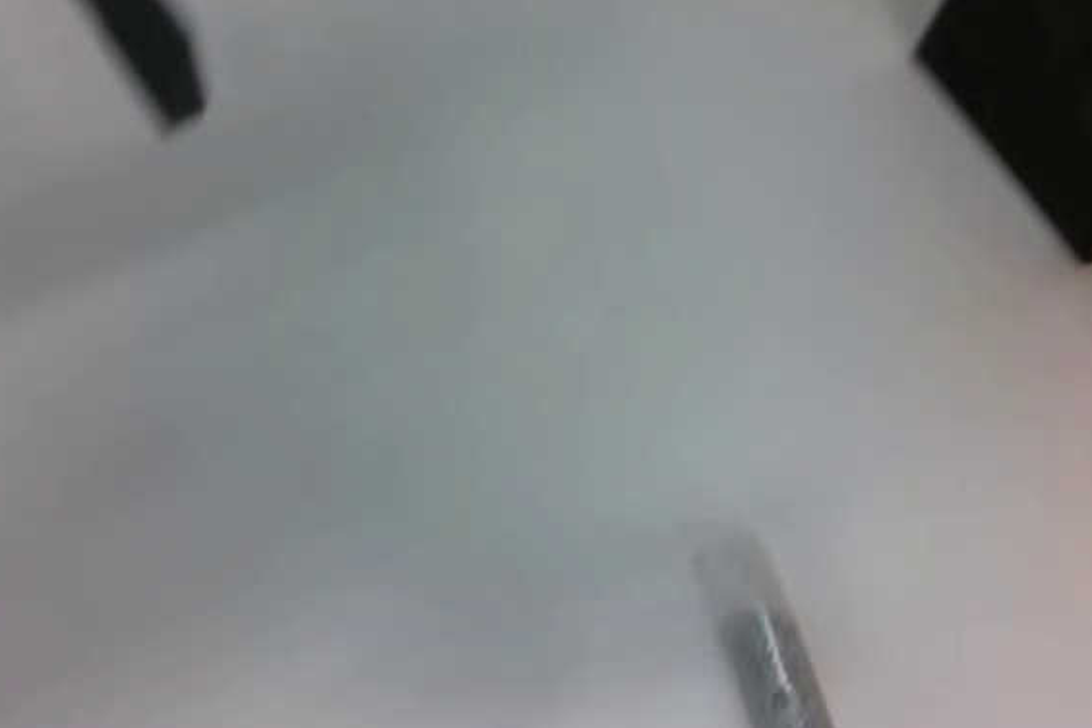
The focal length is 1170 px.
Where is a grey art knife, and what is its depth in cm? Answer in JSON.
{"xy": [773, 670], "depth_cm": 25.0}
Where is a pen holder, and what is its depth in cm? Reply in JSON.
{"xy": [1044, 91], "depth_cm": 27.0}
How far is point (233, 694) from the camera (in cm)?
24.6
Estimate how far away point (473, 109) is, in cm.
30.3
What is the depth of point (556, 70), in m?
0.31
